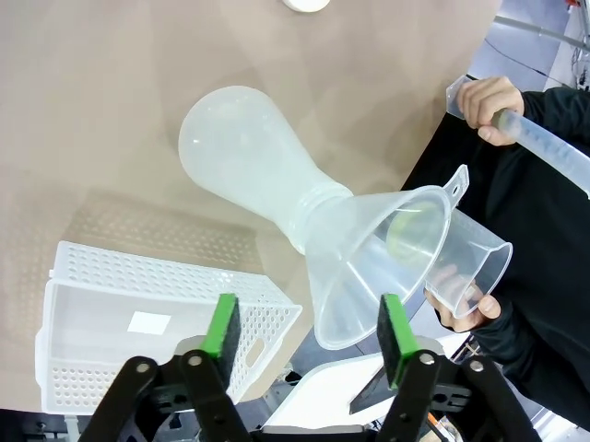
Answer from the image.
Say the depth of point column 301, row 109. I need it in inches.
13.1 inches
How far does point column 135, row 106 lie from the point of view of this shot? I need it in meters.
0.246 meters
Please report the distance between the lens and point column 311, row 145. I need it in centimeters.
36.5 centimeters
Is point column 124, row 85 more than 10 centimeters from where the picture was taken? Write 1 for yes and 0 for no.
1
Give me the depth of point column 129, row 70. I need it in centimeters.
22.7 centimeters
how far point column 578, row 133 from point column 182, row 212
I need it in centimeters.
58.2 centimeters
